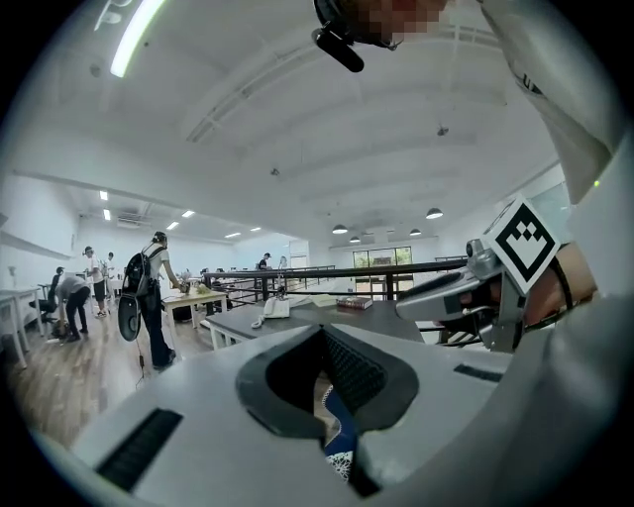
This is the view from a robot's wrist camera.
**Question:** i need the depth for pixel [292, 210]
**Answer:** I'd estimate 510.5 centimeters.

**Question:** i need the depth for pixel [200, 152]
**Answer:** I'd estimate 211.3 centimeters.

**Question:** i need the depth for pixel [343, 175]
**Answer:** I'd estimate 403.2 centimeters.

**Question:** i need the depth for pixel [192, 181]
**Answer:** I'd estimate 208.6 centimeters.

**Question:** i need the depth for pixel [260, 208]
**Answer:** I'd estimate 374.3 centimeters.

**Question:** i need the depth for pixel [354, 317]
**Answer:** I'd estimate 84.4 centimeters.

